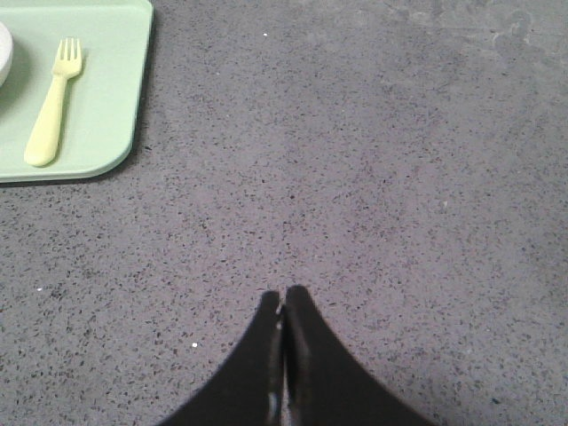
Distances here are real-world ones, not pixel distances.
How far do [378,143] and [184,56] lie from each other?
0.212m

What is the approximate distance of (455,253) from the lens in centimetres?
29.7

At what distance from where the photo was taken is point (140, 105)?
38.5cm

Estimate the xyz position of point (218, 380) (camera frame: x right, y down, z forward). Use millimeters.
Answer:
(-10, 30, 74)

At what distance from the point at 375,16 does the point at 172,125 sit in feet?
0.893

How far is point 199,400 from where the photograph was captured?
0.068 m

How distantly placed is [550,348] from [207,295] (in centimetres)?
20.6

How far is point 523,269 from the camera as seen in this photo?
290 mm

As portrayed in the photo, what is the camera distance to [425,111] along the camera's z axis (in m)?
0.389

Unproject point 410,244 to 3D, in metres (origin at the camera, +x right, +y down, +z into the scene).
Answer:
(0.088, 0.029, 0.300)

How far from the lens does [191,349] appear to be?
252 millimetres

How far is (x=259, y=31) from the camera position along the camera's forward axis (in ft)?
1.529

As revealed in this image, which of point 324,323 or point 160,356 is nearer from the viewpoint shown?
point 324,323

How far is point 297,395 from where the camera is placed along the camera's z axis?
0.077m

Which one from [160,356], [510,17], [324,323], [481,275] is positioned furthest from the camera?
[510,17]

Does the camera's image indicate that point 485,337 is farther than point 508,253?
No

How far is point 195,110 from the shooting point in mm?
382

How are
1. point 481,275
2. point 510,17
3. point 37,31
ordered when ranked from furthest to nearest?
point 510,17, point 37,31, point 481,275

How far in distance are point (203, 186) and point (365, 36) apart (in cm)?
25.8

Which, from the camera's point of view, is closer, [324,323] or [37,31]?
[324,323]

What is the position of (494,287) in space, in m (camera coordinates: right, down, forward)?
(0.136, 0.054, 0.281)

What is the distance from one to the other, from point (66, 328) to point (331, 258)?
6.57 inches

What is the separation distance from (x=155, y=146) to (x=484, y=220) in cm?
25.6
